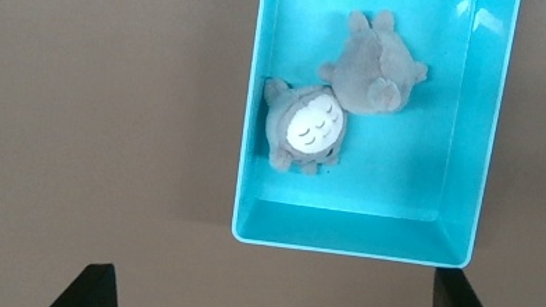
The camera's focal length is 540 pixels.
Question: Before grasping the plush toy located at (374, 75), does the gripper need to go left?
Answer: no

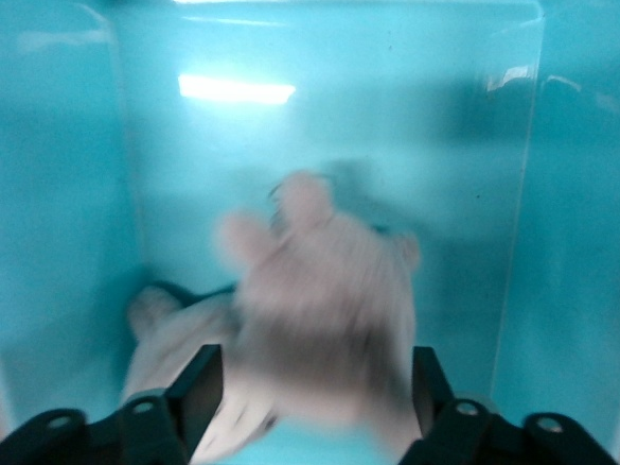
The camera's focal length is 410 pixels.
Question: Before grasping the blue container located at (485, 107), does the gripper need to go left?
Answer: no

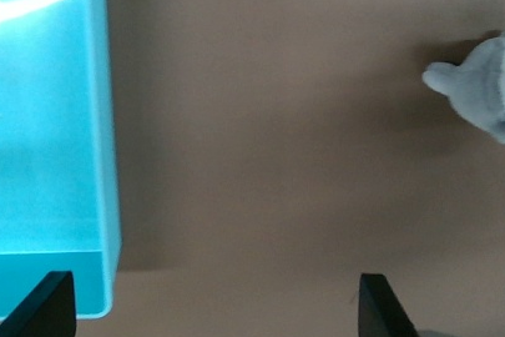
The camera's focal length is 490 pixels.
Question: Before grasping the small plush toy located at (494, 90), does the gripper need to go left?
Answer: no

